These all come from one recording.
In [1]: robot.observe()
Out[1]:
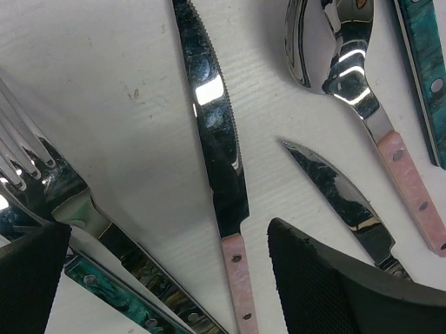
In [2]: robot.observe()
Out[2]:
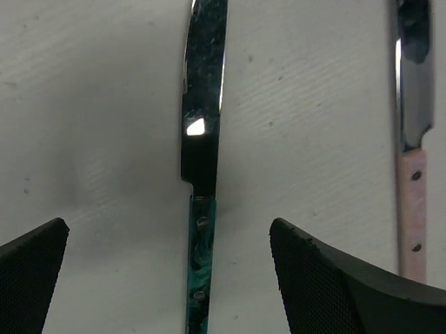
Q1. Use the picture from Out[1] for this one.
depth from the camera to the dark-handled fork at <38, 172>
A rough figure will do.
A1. About 14 cm.

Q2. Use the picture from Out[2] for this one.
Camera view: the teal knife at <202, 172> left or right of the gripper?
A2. Right.

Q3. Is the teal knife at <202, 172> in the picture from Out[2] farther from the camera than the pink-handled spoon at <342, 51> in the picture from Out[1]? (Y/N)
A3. Y.

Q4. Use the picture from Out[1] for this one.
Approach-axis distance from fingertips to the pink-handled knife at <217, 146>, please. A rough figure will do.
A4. About 3 cm.

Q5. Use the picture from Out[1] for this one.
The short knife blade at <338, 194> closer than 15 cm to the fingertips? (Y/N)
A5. Y.

